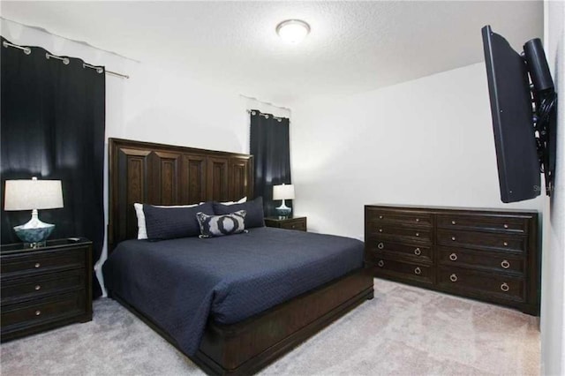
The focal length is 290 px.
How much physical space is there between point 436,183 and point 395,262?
1.12 meters

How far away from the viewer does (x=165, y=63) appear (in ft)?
10.8

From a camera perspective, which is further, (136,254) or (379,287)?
(379,287)

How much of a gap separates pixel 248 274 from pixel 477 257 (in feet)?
7.91

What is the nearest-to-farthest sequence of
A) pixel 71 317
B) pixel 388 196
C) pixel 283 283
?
pixel 283 283 → pixel 71 317 → pixel 388 196

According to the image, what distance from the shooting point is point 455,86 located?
3422 millimetres

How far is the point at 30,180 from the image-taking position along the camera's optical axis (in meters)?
2.32

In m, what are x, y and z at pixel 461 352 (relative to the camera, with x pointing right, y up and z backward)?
(1.24, -1.14, -2.01)

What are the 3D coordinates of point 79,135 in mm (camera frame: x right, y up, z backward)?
(-1958, 508, -2789)

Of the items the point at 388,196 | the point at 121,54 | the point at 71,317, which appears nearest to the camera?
the point at 71,317

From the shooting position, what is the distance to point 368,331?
2285mm

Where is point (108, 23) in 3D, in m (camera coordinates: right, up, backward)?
(-1.50, 1.42, -2.48)

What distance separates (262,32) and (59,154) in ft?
7.14

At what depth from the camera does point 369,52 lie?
9.79ft

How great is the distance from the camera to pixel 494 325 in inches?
94.4

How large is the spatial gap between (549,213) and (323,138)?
11.9ft

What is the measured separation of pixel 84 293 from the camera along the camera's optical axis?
246 centimetres

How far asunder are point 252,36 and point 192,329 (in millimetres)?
2443

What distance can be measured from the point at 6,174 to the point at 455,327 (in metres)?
3.90

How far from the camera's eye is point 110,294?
294 centimetres

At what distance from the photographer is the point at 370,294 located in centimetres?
289

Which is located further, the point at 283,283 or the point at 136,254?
the point at 136,254

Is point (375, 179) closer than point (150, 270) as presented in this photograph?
No
